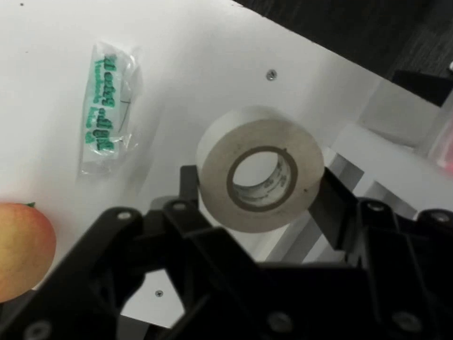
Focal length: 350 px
> How far should the jaws open to grab the white tape roll?
5.7 centimetres
